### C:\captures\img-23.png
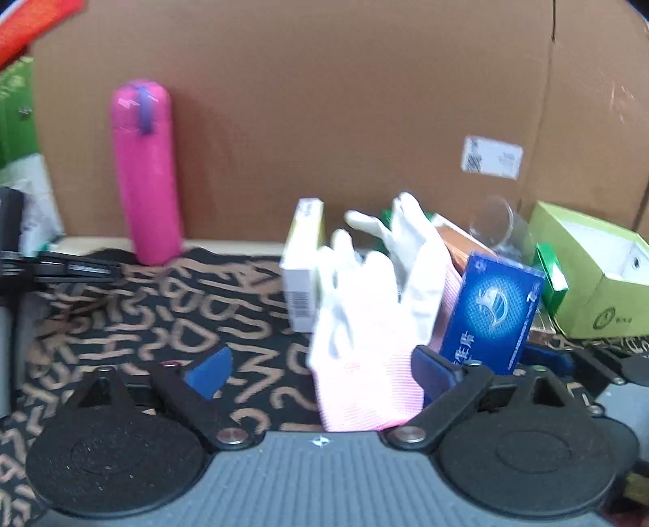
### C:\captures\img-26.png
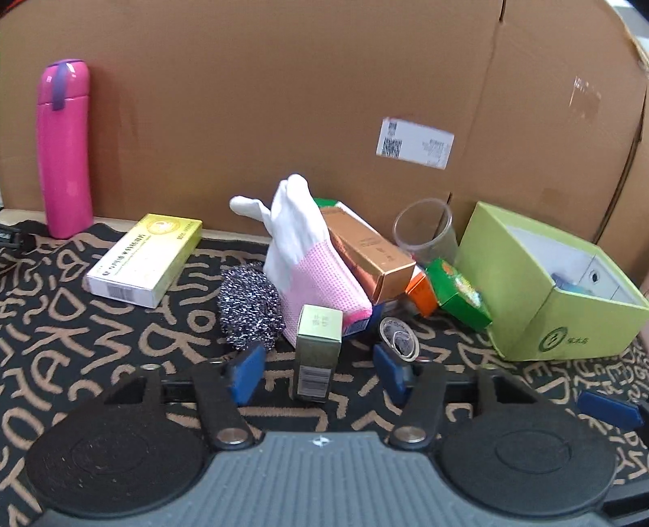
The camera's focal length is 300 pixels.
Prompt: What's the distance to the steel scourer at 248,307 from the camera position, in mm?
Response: 184

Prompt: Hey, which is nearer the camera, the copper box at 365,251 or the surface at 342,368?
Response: copper box at 365,251

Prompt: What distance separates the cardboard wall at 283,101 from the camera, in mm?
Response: 250

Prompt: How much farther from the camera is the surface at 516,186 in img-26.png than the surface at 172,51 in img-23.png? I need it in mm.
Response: 73

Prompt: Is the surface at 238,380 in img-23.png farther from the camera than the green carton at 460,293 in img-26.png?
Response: No.

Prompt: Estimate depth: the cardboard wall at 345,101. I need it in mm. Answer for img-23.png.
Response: 279

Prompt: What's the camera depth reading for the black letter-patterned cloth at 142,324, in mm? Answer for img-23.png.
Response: 237

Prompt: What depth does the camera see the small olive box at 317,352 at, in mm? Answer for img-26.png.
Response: 150

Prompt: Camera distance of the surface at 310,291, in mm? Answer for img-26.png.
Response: 189

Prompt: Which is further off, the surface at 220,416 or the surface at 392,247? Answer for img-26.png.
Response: surface at 392,247

